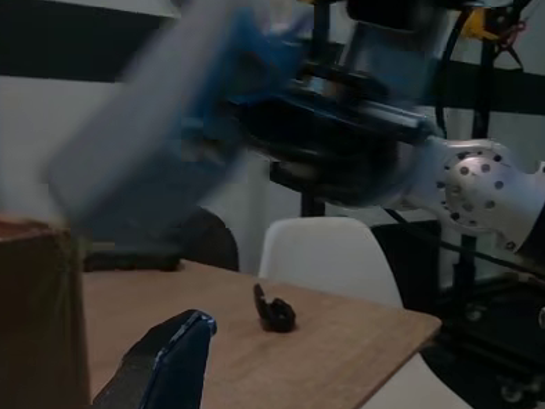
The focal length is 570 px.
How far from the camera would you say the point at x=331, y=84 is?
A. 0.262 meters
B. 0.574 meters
A.
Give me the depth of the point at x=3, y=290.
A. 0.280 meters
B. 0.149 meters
A.
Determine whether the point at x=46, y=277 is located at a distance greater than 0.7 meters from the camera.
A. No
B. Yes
A.
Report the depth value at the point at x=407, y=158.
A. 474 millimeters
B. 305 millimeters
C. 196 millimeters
B.
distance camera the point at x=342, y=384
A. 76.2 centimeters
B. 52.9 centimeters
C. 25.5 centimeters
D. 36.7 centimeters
B.
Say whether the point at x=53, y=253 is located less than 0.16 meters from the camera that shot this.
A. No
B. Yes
A.
